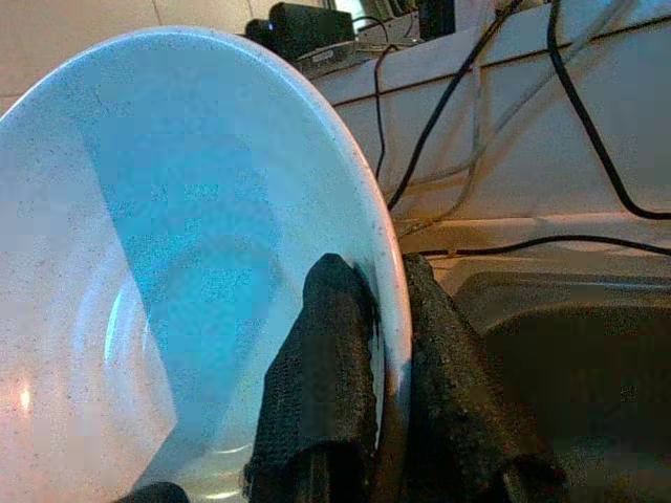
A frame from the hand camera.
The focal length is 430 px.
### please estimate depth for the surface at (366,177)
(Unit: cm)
about 7.6 cm

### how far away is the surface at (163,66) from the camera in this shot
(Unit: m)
about 0.106 m

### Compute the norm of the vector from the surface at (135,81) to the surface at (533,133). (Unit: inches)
about 14.8 in

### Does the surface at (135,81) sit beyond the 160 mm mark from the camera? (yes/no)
no

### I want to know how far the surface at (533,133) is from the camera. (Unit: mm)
about 396 mm

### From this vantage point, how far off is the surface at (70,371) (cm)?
about 14.6 cm

